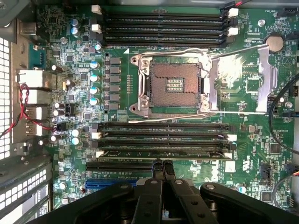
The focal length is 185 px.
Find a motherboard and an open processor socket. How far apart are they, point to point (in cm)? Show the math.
Motherboard: pixel (261, 149), depth ≈ 21.6 cm
Open processor socket: pixel (175, 86), depth ≈ 21.1 cm
Gap in the image plane ≈ 12.8 cm
Depth gap = 21.6 − 21.1 = 0.5 cm
Distance = √(gap in the image plane² + depth gap²) = √(12.8² + 0.5²) = 12.8 cm
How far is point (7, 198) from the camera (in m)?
0.147
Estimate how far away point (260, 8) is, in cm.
20.8
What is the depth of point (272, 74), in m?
0.150
